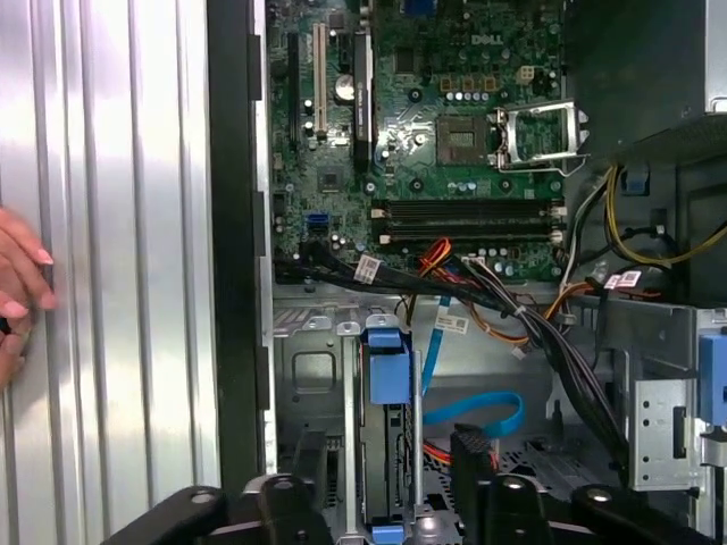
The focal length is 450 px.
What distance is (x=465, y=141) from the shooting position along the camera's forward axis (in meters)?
0.37

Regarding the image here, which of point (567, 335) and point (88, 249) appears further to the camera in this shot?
point (88, 249)

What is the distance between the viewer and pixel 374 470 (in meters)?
0.24

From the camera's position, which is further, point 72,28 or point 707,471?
point 72,28

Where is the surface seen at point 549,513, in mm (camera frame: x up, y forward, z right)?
(-59, 112, 47)

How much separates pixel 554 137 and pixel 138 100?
0.35 metres

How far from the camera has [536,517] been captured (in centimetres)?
10.0

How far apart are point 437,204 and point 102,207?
11.19 inches

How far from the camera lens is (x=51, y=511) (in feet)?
1.28

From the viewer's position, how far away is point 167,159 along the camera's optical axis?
384mm

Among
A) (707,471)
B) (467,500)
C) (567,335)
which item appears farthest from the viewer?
(567,335)

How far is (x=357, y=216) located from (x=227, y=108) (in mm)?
172

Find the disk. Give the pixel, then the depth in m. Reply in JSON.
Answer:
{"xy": [385, 368], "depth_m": 0.237}

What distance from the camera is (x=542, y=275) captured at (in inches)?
15.05

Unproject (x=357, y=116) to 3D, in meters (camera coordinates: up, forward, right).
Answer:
(0.108, 0.302, -0.002)

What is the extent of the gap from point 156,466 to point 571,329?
37.0 centimetres

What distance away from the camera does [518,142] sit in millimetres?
376

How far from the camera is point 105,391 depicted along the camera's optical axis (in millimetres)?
388
